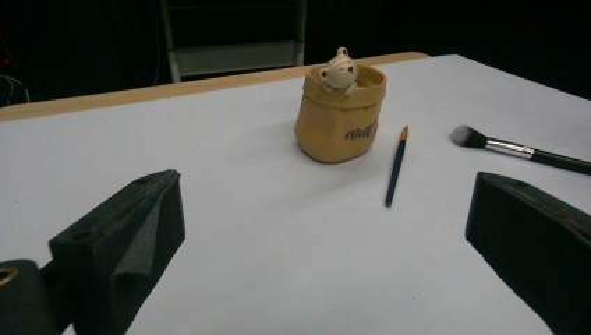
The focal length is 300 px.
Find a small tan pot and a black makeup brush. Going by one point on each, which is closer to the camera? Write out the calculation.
Small tan pot: at (339, 116), depth ≈ 27.2 cm
Black makeup brush: at (523, 150), depth ≈ 32.6 cm
Comparison: 27.2 < 32.6
Closer: small tan pot
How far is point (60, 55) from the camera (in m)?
1.34
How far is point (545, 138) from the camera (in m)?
0.37
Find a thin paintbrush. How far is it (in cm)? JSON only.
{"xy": [396, 165], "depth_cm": 30.0}
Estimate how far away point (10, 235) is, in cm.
20.9
